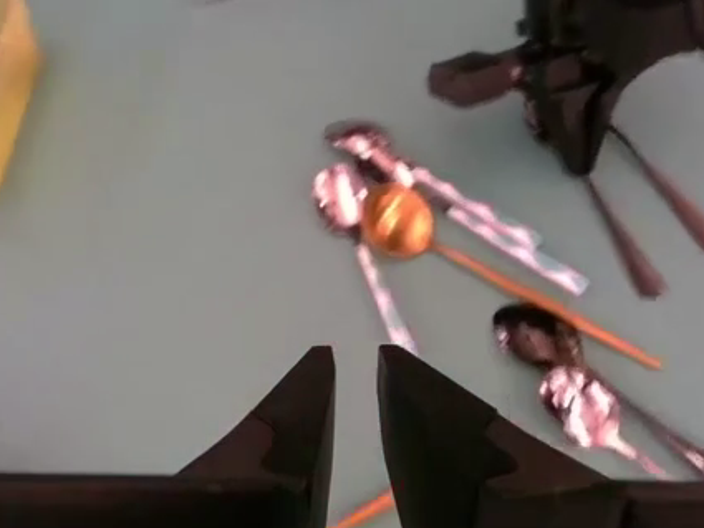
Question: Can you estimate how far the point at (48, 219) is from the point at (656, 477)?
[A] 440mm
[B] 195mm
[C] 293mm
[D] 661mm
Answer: A

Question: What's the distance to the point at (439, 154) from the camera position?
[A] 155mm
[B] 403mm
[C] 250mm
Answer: B

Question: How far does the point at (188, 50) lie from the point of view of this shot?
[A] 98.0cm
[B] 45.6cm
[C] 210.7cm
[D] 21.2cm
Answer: B

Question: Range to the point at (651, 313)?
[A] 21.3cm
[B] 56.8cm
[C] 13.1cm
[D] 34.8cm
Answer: D

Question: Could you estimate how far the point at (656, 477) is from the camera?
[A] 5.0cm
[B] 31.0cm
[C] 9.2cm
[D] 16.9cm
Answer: B

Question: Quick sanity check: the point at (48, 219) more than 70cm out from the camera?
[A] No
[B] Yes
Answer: A

